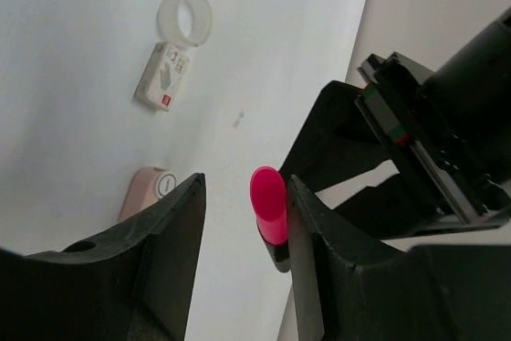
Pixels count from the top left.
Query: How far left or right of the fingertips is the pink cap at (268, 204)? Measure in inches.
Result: right by 0.4 in
